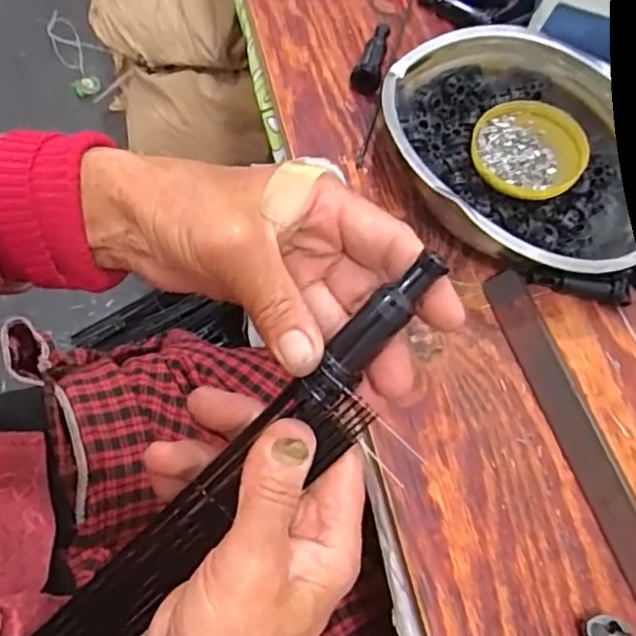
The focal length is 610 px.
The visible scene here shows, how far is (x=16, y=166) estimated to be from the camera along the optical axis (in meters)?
0.267

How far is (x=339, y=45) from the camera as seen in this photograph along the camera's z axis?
1.704 feet

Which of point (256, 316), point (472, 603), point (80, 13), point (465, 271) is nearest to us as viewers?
point (256, 316)

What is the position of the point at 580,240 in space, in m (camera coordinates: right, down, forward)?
(0.201, -0.060, 0.472)

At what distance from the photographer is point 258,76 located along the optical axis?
0.530 meters

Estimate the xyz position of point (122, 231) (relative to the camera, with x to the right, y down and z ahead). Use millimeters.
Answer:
(-85, -37, 267)

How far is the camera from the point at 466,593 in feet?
1.228

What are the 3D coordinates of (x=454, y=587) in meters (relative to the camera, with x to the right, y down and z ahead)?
(0.083, 0.165, 0.375)

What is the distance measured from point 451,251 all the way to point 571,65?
0.591ft

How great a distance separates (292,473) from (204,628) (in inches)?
2.50

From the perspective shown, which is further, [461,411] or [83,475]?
[83,475]

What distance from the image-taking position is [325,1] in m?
0.540

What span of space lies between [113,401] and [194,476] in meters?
0.304

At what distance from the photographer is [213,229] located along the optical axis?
0.234m

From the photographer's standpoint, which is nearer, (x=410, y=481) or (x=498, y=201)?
(x=410, y=481)

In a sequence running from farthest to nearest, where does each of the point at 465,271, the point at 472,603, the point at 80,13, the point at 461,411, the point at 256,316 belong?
the point at 80,13
the point at 465,271
the point at 461,411
the point at 472,603
the point at 256,316

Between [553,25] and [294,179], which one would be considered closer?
[294,179]

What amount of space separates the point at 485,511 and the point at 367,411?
0.190 meters

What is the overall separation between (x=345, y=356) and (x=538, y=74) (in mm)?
359

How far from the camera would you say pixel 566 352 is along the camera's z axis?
1.482 feet

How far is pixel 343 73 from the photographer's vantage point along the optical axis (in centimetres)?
51.0

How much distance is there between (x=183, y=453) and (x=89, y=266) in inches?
3.76

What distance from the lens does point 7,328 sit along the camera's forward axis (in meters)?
0.587
